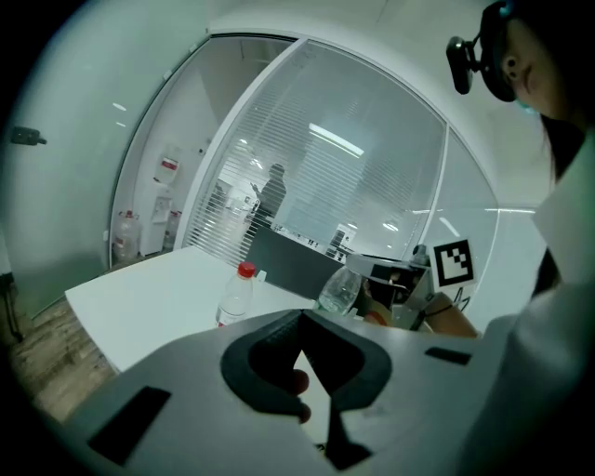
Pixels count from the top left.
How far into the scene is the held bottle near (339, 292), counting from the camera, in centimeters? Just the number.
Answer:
22.9
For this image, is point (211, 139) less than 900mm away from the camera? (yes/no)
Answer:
No
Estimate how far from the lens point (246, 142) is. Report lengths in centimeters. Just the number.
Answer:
61.9
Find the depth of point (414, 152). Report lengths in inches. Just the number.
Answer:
25.8
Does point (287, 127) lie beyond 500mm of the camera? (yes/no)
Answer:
Yes
